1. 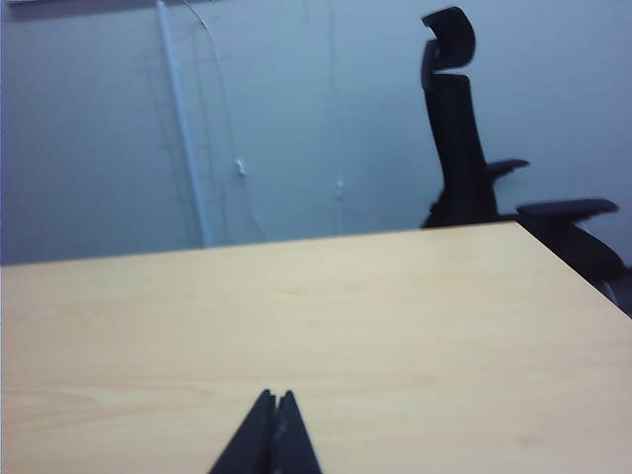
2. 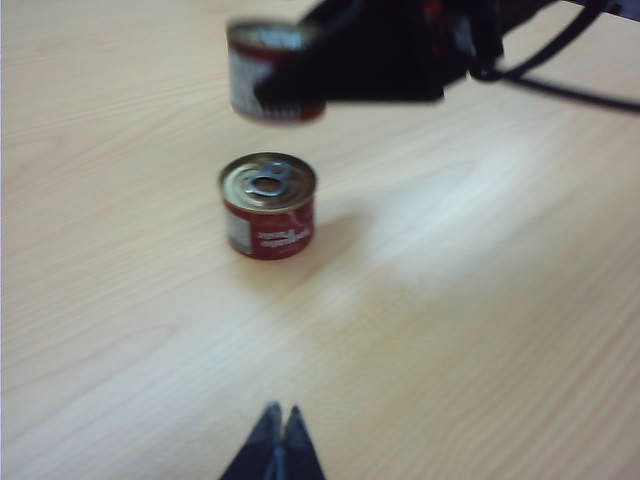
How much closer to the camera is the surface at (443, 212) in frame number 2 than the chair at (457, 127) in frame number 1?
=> 0.99 metres
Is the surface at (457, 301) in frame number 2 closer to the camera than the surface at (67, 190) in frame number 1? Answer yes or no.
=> Yes
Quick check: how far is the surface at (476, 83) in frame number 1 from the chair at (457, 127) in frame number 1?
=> About 0.70 metres
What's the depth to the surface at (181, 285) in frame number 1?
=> About 0.64 metres
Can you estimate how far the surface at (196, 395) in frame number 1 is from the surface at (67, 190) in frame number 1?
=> About 1.95 metres
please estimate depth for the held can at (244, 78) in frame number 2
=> About 0.23 metres
